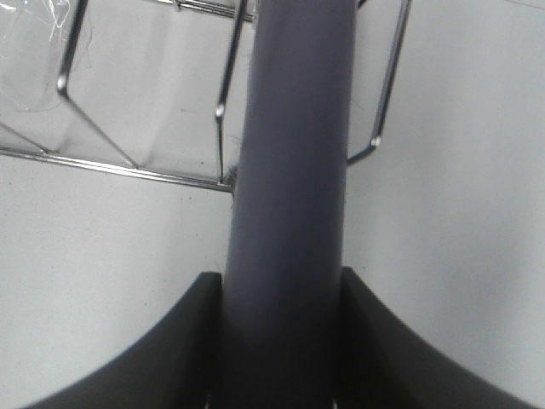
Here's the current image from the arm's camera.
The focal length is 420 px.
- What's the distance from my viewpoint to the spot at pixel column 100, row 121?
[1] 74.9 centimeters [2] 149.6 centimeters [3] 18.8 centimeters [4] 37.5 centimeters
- 3
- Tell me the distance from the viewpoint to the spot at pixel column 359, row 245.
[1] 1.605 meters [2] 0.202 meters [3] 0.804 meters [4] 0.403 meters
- 2
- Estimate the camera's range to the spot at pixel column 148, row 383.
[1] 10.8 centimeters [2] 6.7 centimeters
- 2
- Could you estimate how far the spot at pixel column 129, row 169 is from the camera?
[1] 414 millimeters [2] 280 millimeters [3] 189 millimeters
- 3
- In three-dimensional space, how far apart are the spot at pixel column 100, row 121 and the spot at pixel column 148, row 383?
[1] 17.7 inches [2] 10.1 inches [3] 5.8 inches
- 3
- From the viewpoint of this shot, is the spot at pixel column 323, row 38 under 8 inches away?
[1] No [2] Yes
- 2
